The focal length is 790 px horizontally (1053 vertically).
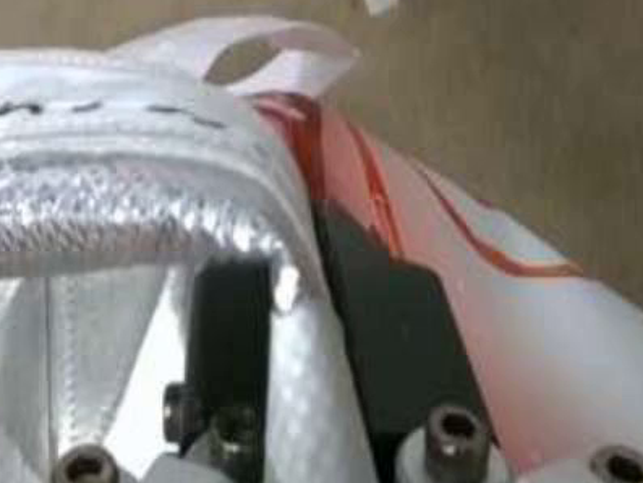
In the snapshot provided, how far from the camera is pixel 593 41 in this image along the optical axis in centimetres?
111.0

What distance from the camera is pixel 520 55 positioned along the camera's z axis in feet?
3.718

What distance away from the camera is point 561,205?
3.305 ft

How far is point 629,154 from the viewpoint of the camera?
1.013 metres

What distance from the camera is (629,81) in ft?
3.490

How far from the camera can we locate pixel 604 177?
1.008 metres

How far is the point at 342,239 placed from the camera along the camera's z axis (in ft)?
0.432

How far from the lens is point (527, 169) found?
104.3 cm
